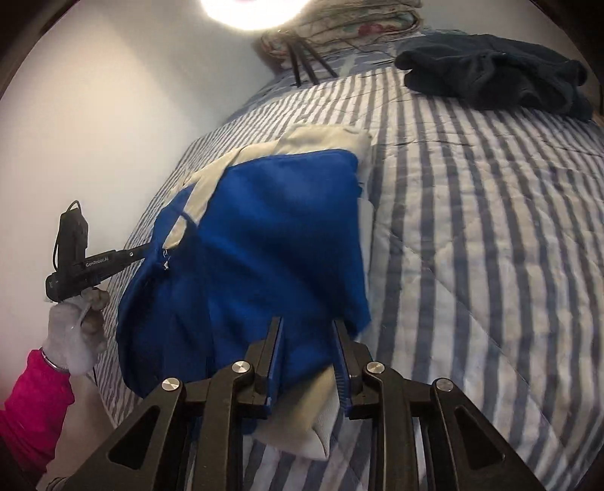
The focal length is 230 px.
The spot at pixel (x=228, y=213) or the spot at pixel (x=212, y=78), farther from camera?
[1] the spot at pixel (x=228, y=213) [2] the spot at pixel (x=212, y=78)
[2] the spot at pixel (x=212, y=78)

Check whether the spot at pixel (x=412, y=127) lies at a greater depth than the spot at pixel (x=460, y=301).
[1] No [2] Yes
[2] Yes

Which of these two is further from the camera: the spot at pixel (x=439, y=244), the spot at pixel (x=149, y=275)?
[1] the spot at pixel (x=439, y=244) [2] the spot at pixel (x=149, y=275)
[2] the spot at pixel (x=149, y=275)

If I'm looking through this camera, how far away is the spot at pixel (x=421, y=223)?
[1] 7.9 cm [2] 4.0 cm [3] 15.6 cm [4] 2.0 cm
[3] 15.6 cm

